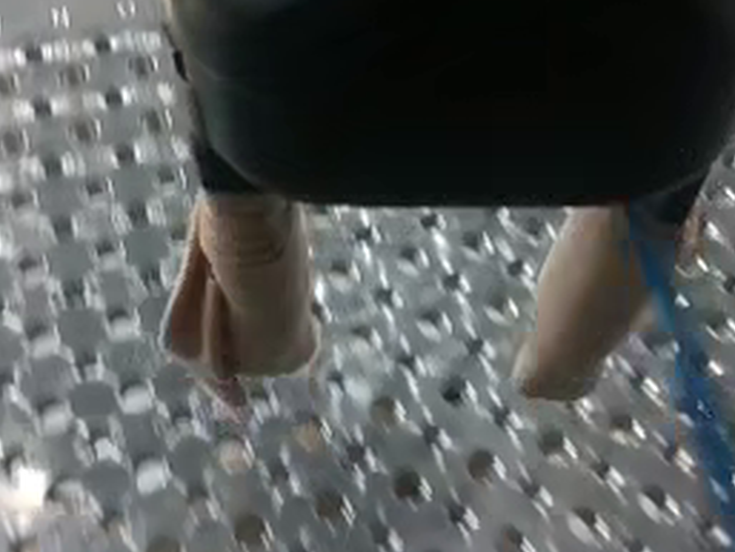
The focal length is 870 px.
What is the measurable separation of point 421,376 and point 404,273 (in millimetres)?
31

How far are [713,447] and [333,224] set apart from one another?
0.119m

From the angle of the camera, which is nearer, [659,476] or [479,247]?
[659,476]

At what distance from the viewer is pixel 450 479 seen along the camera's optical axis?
217 mm

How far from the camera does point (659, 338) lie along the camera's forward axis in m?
0.242

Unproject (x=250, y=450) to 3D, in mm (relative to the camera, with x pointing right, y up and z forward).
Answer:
(-29, -43, 215)

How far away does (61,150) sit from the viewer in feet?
0.821

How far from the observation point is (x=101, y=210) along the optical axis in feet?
0.797

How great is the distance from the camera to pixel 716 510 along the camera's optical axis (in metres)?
0.220

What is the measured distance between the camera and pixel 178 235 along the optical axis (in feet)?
0.794

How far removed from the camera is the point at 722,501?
0.221 metres

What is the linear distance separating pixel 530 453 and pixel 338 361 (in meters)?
0.055

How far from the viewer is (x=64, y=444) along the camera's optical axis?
0.695ft

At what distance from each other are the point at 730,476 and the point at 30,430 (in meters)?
0.177

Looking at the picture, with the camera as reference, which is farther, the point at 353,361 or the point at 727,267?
the point at 727,267

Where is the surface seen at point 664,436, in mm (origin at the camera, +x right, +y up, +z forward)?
(79, -42, 229)
